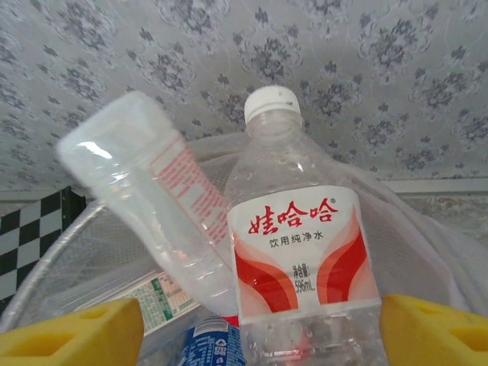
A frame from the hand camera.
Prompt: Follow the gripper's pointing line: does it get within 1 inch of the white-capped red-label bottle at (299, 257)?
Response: yep

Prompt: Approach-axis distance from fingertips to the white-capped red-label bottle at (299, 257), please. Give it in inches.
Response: 1.2 inches

